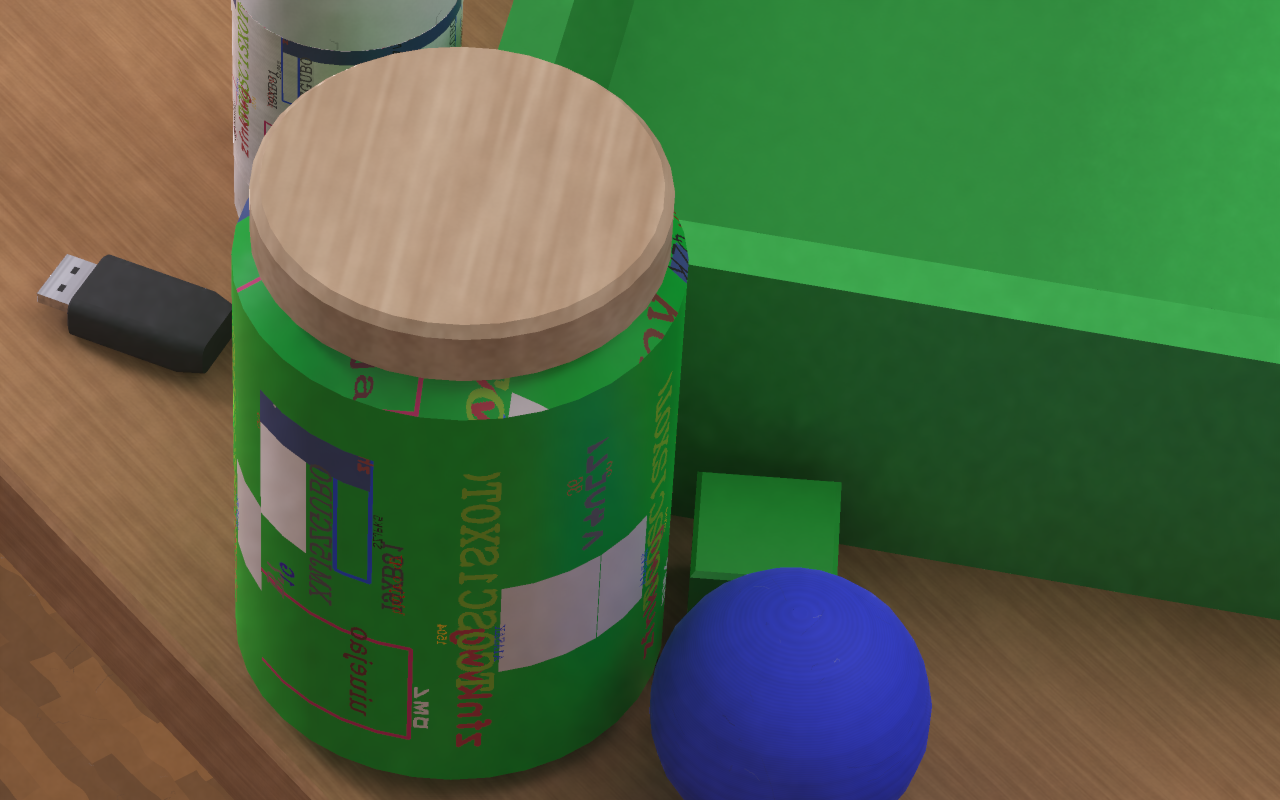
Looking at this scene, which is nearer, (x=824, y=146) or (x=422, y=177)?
(x=422, y=177)

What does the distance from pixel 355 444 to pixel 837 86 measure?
256mm

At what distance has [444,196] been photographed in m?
1.055

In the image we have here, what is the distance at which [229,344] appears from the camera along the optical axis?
1.209 meters

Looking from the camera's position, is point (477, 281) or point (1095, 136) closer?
point (477, 281)

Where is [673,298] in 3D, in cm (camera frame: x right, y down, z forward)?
(0.7, -2.0, 106.5)

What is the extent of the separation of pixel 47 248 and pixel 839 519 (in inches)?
8.03

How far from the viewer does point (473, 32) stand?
50.59 inches

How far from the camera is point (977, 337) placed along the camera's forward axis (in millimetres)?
1124

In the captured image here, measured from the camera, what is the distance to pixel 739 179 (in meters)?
1.249

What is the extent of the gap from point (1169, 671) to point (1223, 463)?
4.8cm

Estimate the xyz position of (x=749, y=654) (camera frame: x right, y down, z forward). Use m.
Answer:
(0.022, 0.050, 1.079)

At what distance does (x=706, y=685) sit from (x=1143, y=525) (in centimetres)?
12.1

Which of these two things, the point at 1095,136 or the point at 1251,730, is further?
the point at 1095,136

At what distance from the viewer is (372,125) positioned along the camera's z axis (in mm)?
1068

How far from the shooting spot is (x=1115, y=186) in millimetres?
1253

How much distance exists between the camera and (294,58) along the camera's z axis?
118.4cm
